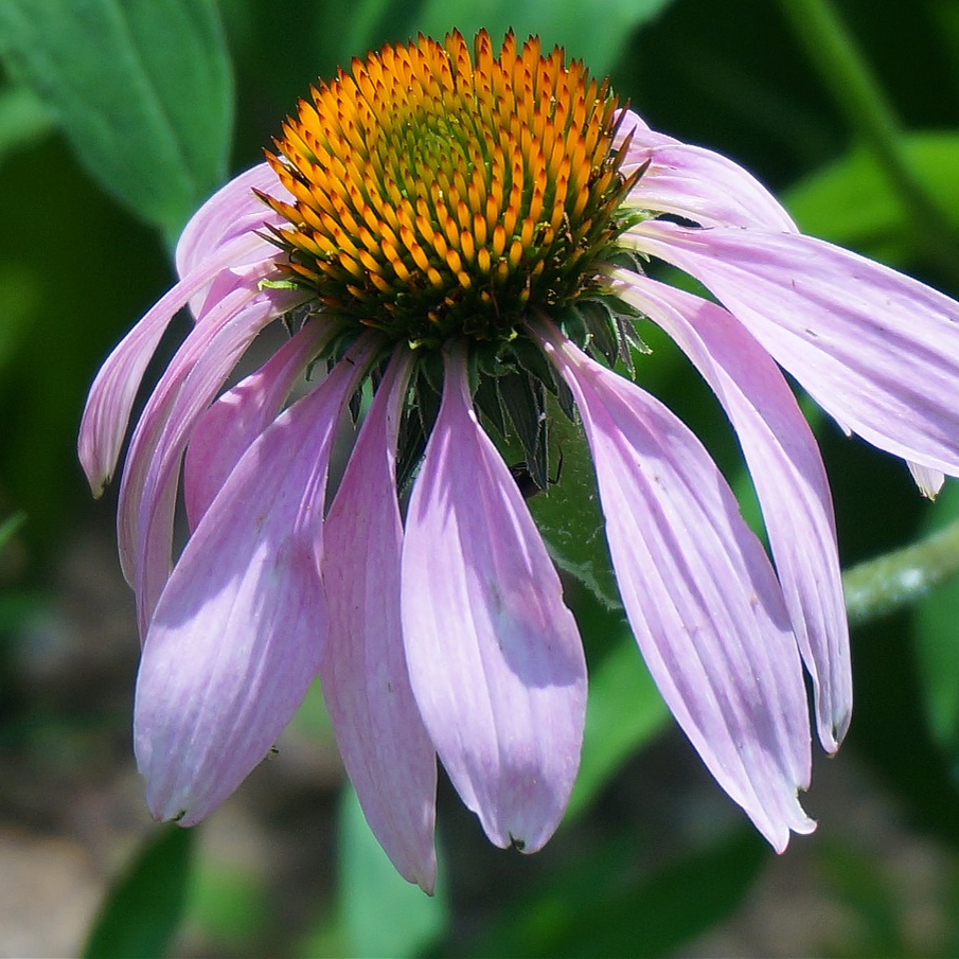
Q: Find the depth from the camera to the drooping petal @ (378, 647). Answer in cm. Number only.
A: 16.1
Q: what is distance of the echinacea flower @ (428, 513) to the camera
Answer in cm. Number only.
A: 16.1
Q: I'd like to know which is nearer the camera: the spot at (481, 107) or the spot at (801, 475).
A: spot at (801, 475)
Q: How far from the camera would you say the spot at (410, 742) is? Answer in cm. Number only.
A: 16.0
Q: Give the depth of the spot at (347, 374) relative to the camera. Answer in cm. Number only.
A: 17.7
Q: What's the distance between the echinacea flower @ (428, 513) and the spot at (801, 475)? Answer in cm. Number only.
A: 2.8
